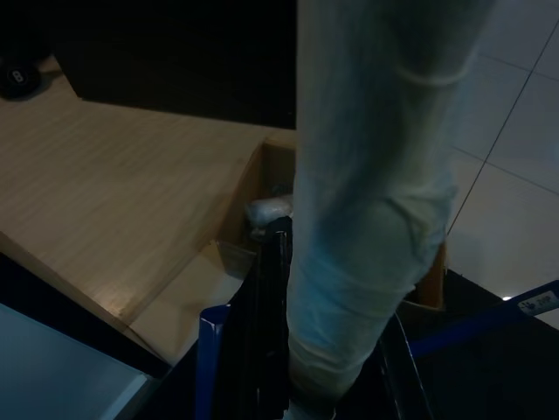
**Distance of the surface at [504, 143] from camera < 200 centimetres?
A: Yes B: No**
A: Yes

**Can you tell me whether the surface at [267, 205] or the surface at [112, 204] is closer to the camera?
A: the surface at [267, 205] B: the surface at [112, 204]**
A: the surface at [267, 205]

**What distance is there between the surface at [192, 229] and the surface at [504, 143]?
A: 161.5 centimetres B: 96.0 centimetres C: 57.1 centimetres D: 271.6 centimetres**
B: 96.0 centimetres

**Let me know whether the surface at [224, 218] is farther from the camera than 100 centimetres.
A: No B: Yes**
A: No

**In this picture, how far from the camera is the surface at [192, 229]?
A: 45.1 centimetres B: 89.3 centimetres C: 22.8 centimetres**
B: 89.3 centimetres

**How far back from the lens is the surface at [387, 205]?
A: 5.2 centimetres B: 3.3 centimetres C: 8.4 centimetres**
A: 5.2 centimetres

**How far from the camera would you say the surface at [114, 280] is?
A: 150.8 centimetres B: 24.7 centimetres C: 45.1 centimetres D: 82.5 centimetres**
D: 82.5 centimetres

